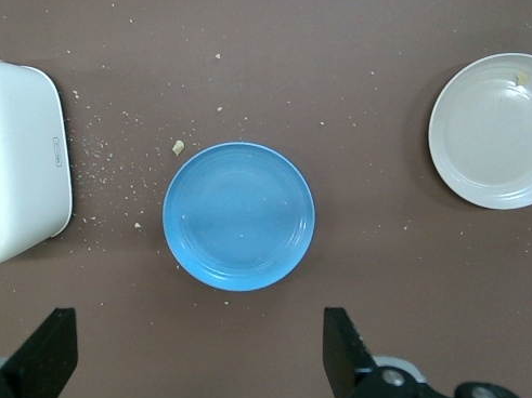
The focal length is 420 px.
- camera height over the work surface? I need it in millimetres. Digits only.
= 562
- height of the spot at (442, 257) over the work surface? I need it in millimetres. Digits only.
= 0
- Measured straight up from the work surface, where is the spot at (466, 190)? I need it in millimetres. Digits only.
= 16
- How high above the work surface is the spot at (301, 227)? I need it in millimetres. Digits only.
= 16
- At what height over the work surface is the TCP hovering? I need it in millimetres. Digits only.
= 403
